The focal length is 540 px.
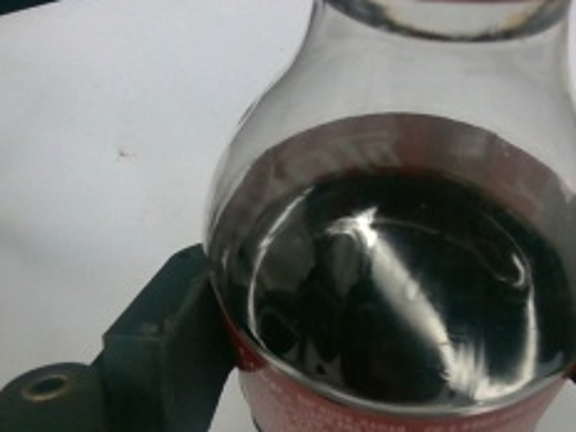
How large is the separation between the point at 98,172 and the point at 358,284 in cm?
26.0

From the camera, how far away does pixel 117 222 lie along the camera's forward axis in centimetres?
27.5

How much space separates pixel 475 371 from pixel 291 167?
3.6cm

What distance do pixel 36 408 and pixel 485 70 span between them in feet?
0.215

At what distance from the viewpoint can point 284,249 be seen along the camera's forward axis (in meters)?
0.073

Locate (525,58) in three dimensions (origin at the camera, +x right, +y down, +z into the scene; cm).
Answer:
(2.7, -1.8, 5.9)

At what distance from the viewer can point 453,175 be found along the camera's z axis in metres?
0.066

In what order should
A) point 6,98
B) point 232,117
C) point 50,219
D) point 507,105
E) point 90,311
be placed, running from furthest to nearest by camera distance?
point 6,98 > point 232,117 > point 50,219 > point 90,311 > point 507,105

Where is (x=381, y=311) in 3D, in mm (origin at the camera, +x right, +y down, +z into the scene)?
(12, 12, 69)

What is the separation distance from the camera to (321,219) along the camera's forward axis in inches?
2.79

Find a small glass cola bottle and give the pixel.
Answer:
(418, 180)

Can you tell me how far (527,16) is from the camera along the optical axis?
54 mm

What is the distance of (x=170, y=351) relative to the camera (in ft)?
0.240

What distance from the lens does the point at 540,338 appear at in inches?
2.70

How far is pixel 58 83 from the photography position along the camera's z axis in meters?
0.365

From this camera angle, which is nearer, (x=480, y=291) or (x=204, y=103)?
(x=480, y=291)

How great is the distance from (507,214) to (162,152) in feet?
0.856
